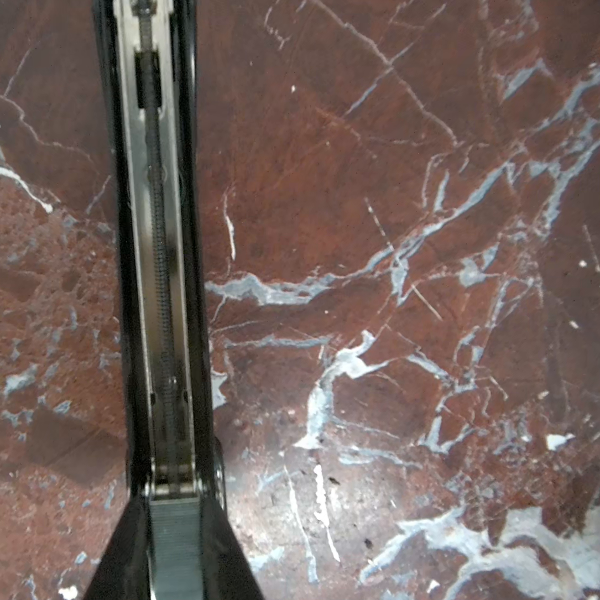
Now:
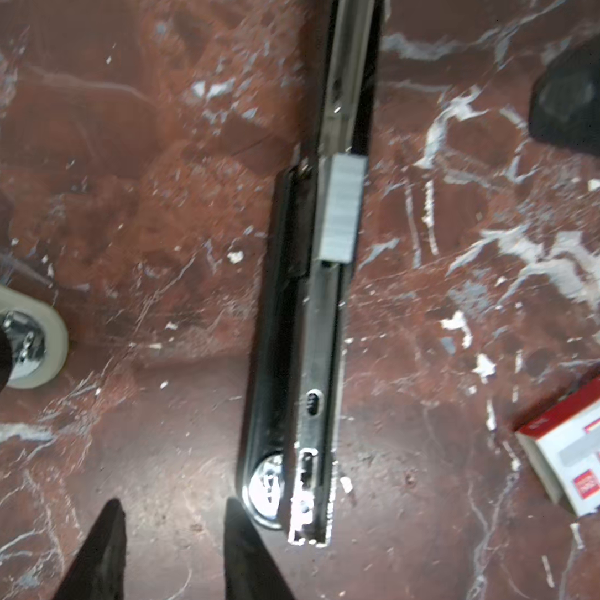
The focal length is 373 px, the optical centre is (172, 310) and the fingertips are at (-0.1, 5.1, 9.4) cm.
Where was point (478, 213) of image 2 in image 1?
[392, 499]
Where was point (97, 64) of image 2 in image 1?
out of view
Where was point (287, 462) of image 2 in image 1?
out of view
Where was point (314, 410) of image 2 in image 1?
out of view
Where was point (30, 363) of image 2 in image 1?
out of view
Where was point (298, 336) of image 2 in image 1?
out of view
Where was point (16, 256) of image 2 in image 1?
out of view
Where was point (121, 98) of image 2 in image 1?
out of view
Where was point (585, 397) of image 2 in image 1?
out of view
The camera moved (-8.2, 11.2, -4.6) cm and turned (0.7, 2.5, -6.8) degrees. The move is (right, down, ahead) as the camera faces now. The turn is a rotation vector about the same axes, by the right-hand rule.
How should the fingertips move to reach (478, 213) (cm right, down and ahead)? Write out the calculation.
Match in image 1: (392, 499)
Lens distortion: small
Corrected for the turn = (392, 499) rotated by (-0.7, -2.5, 6.8) degrees = (348, 524)
Shift in y = 524 - 213 = 311 px
Pixels from centre = 524 - 310 = 214 px
Depth = (focal length * move down - pixels from centre * move ahead) / shift = (373 * 11.2 - 214 * (-4.6)) / 311 = (4177.6 - (-984.4)) / 311 = 5162 / 311 = 16.6 cm
Right of the camera: about 13.7 cm
Down from the camera: about -4.0 cm
From the fingertips = (right, down, depth) - fingertips = (13.7, -4.0, 16.6) - (-0.1, 5.1, 9.4) = (13.8, -9.1, 7.2) cm
Is that point where the fingertips would close? no
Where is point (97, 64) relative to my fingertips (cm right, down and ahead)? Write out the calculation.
Match in image 1: out of view, so can't triangulate
Depth: about 16.9 cm
Right of the camera: about -3.4 cm
Down from the camera: about -10.4 cm
From the fingertips = (right, down, depth) - fingertips = (-3.4, -10.4, 16.9) - (-0.1, 5.1, 9.4) = (-3.3, -15.5, 7.5) cm
Is that point where the fingertips would close? no
